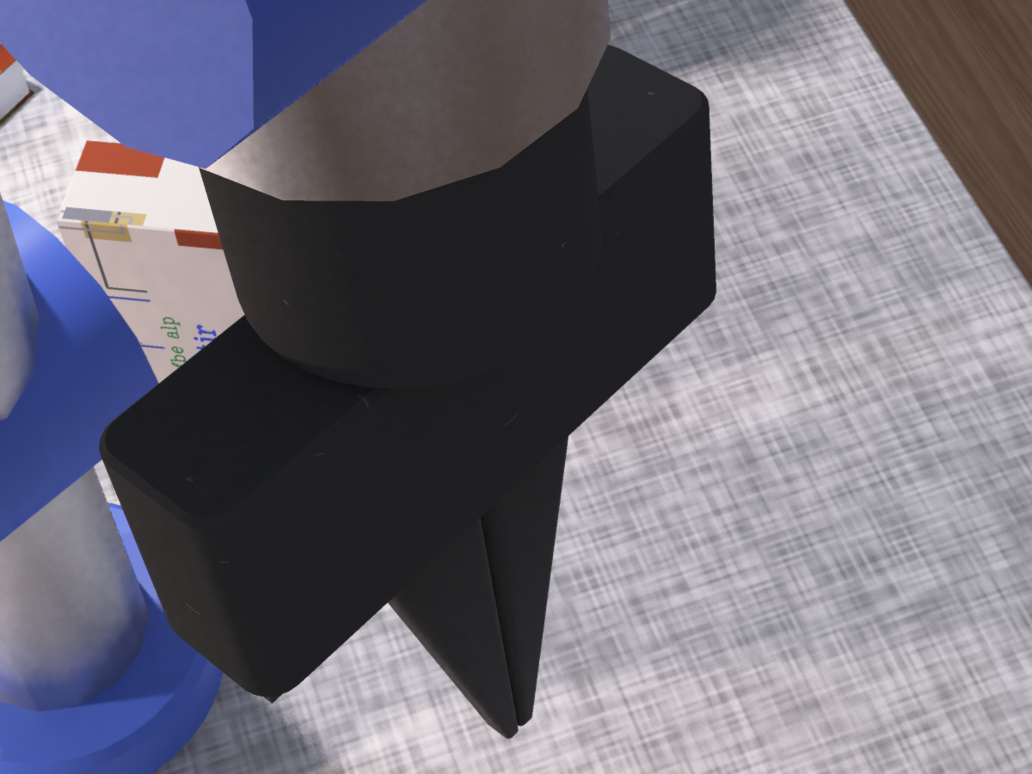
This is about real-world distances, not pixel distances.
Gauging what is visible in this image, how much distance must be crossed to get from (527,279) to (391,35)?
6.5cm

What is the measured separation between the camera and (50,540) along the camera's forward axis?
2.449 feet

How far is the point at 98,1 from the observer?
0.27m

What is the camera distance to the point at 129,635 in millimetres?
830

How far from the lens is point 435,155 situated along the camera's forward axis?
307 millimetres

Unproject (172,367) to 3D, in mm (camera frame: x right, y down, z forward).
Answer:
(-148, -8, 882)

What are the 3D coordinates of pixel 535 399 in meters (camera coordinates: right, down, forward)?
(0.004, 0.002, 0.397)

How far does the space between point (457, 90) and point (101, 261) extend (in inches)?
21.75

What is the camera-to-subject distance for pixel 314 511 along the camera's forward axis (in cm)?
35.8

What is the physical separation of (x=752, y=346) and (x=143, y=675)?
0.32 meters

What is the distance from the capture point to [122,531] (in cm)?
88.0

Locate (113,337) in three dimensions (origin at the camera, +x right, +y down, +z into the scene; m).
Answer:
(-0.138, -0.017, 0.701)

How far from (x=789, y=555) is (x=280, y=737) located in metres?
0.23

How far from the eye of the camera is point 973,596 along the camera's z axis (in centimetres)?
88.1

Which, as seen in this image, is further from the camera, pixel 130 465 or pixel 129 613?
pixel 129 613

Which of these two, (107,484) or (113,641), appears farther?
(107,484)

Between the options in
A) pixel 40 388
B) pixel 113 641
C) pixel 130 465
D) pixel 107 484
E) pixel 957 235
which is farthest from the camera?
pixel 957 235

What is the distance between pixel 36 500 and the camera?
0.71 metres

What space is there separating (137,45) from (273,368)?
10.1 cm

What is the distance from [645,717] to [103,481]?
27.4 cm

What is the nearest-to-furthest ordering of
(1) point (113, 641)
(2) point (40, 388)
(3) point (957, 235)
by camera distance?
1. (2) point (40, 388)
2. (1) point (113, 641)
3. (3) point (957, 235)

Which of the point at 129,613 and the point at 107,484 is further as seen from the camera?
the point at 107,484

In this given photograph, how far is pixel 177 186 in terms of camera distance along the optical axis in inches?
32.21
